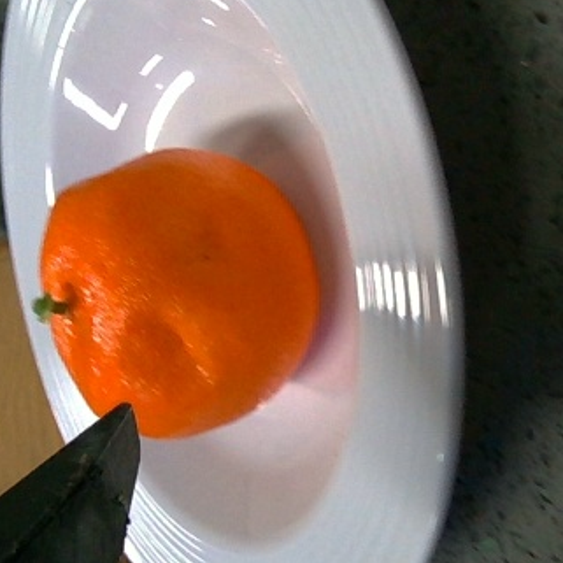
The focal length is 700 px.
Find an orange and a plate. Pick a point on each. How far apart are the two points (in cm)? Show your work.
Orange: at (179, 306), depth ~ 14.8 cm
Plate: at (195, 7), depth ~ 17.9 cm
Gap in the image plane ~ 7.5 cm
Depth gap = 17.9 - 14.8 = 3.1 cm
Total distance = sqrt(gap in the image plane**2 + depth gap**2) = sqrt(7.5**2 + 3.1**2) = 8.1 cm
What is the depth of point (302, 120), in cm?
17.6
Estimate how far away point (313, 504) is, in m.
0.164
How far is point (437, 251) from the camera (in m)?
0.114
